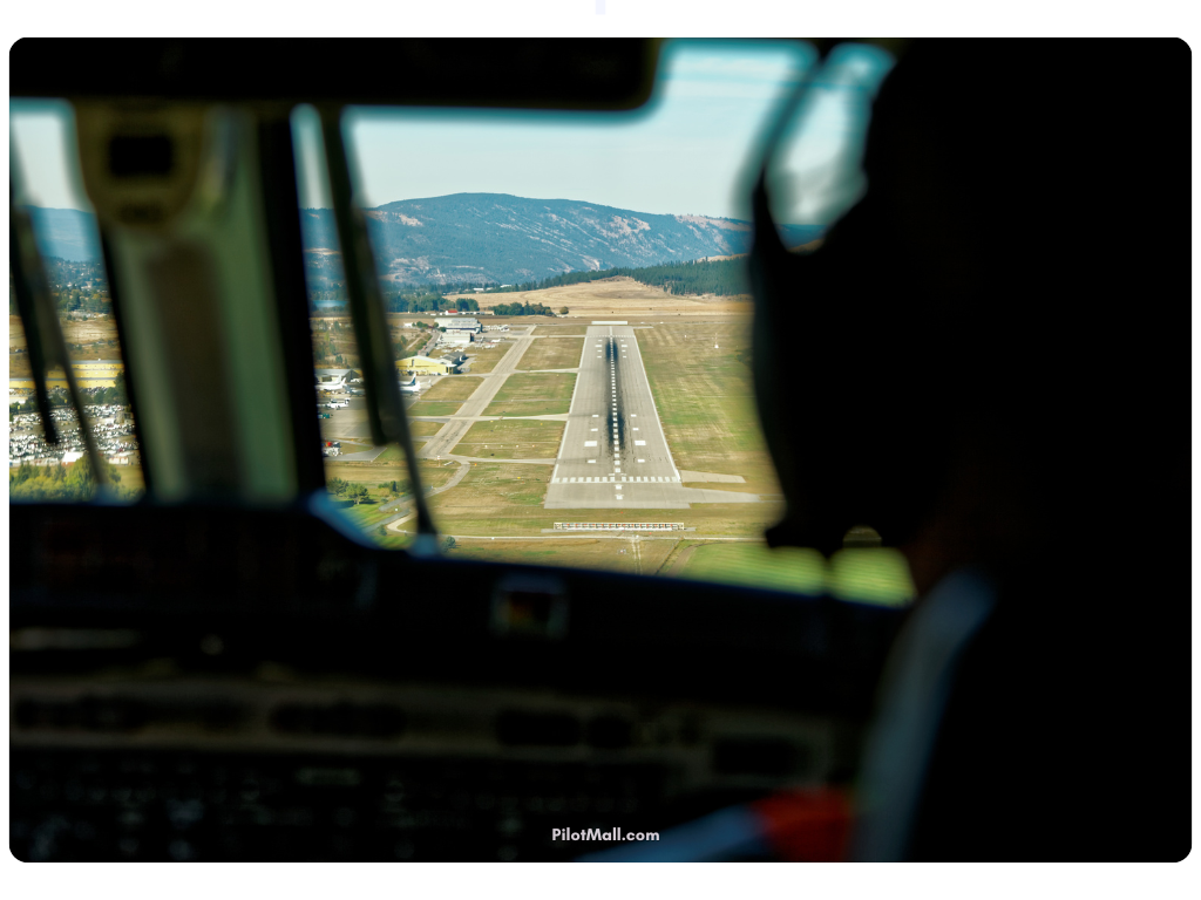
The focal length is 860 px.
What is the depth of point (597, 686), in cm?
43.5
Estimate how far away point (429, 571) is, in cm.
45.8
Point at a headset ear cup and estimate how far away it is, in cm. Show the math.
Pixel: (847, 387)
Edge pixels: (833, 229), (888, 543)
Size in pixels = sqrt((888 - 833)^2 + (543 - 229)^2) = 319 px
Physical size ≈ 13.3 cm
Depth = focal length * physical size / size in pixels = 860 * 13.3 / 319 = 35.9 cm
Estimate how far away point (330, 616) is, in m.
0.458
